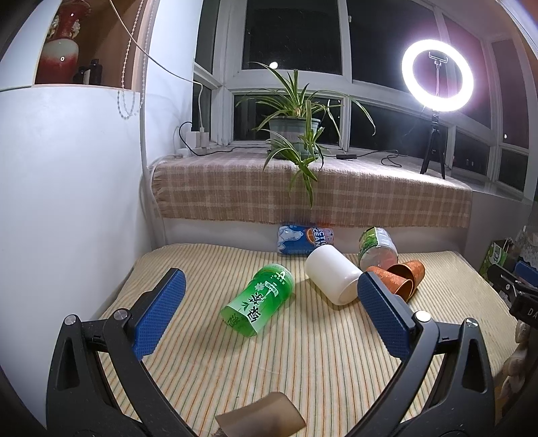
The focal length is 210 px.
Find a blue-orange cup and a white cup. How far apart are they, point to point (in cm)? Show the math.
Blue-orange cup: at (304, 239), depth: about 43.9 cm
White cup: at (333, 277), depth: about 30.9 cm
Offset across the image: about 5.4 cm
Depth offset = 43.9 - 30.9 = 13.0 cm
Total distance = sqrt(offset across the image^2 + depth offset^2) = sqrt(5.4^2 + 13.0^2) = 14.1 cm
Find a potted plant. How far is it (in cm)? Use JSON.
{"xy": [293, 131], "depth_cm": 52.1}
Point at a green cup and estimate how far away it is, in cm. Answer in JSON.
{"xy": [259, 308], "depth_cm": 25.4}
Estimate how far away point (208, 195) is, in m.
0.46
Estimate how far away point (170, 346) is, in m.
0.22
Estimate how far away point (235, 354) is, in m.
0.23
